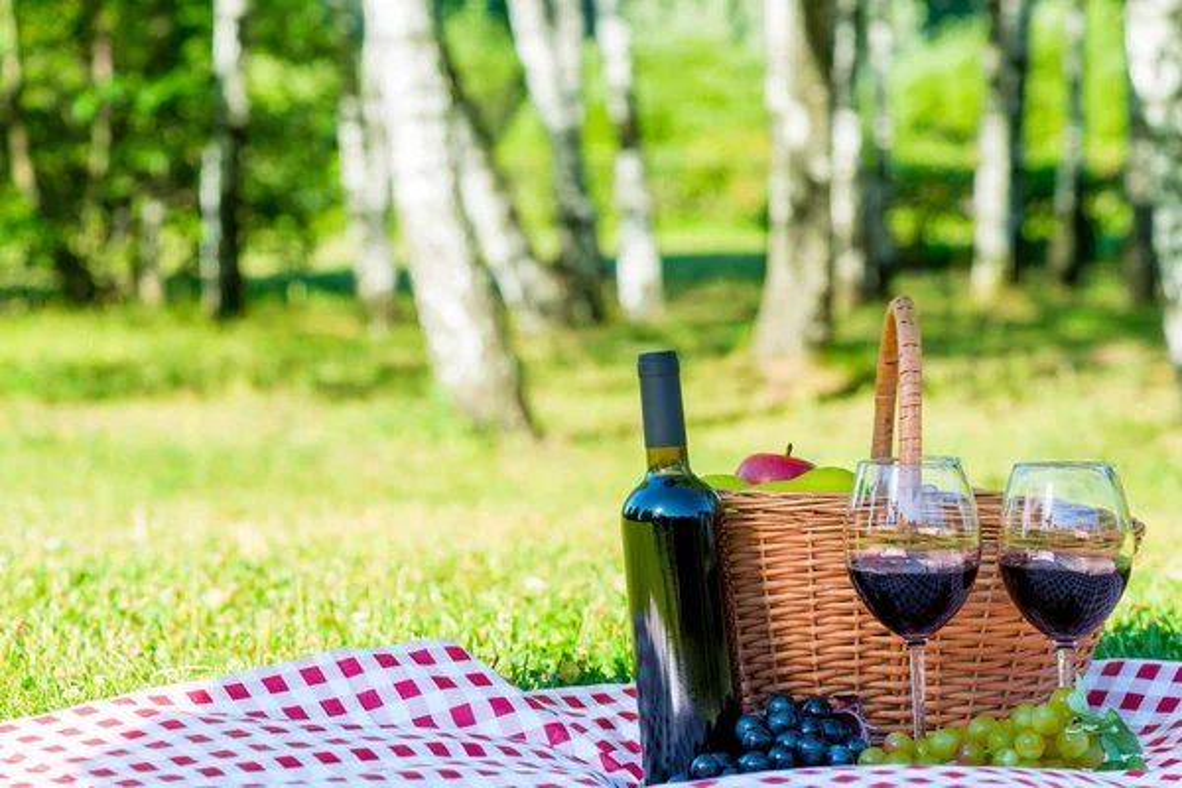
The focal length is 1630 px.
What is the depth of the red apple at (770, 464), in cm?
343.8
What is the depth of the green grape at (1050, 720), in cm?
291.6
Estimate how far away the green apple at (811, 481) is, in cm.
326.6
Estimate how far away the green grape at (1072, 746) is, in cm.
294.7
